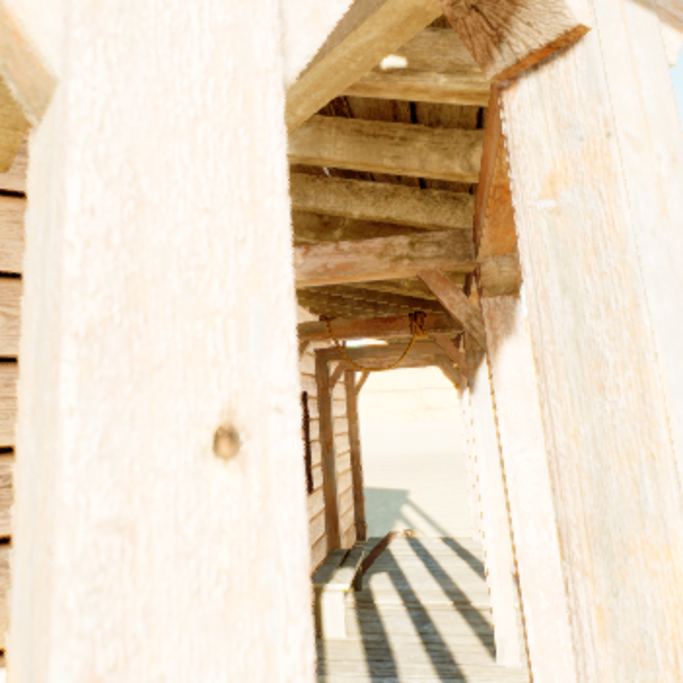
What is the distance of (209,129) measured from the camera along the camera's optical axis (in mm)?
460

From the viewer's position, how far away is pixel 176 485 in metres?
0.42

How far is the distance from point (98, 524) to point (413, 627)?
638 cm

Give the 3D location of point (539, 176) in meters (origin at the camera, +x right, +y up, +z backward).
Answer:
(0.28, 0.25, -0.91)

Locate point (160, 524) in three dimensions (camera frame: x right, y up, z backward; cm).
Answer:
(-12, -11, -41)

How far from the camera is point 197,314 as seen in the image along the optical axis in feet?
1.44

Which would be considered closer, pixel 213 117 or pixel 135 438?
pixel 135 438

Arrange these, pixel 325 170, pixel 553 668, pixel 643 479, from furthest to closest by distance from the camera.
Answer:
1. pixel 325 170
2. pixel 553 668
3. pixel 643 479

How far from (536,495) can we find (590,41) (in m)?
2.29

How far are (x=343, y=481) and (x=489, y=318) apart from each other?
7021 mm

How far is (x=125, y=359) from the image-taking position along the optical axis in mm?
404

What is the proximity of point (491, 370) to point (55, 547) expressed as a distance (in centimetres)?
266

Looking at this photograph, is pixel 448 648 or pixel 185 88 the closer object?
pixel 185 88

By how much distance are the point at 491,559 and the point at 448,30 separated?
179 inches

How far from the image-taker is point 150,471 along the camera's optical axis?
0.41 meters

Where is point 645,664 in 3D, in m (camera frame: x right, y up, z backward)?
(0.35, -0.37, -0.80)

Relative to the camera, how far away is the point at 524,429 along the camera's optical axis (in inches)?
112

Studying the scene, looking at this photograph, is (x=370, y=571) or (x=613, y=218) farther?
(x=370, y=571)

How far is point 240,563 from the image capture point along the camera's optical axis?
44cm

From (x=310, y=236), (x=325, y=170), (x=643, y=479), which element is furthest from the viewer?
(x=310, y=236)

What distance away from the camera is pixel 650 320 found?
786mm

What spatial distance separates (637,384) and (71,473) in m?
0.67

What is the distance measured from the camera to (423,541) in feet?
32.8
